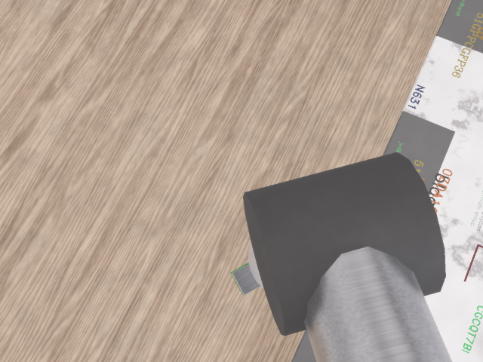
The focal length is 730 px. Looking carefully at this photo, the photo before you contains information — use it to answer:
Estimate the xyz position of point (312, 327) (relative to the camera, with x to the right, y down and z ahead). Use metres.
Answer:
(0.034, 0.071, 0.354)

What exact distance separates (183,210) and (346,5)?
0.773 metres

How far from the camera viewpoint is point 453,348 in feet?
2.769

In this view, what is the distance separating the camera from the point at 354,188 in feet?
1.201

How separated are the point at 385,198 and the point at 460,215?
0.581 metres

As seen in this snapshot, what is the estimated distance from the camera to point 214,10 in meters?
2.114

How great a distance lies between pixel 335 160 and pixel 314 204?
1.586 meters

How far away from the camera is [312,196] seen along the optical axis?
36.6 cm

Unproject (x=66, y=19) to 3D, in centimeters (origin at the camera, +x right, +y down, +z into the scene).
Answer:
(-50.2, -46.5, 210.7)

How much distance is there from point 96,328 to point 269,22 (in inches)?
38.34

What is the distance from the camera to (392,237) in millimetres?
355

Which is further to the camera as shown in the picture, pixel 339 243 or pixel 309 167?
pixel 309 167

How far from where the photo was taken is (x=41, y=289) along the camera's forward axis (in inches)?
71.25

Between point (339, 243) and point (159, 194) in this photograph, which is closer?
point (339, 243)

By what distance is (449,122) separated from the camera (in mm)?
953

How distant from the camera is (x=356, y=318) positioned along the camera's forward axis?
0.333m

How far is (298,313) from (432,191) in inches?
23.58

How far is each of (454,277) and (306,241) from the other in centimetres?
57.5

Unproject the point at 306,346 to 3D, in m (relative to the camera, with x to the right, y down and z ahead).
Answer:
(0.075, 0.191, 0.847)

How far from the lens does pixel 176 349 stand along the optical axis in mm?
1752

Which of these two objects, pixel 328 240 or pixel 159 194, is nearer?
pixel 328 240
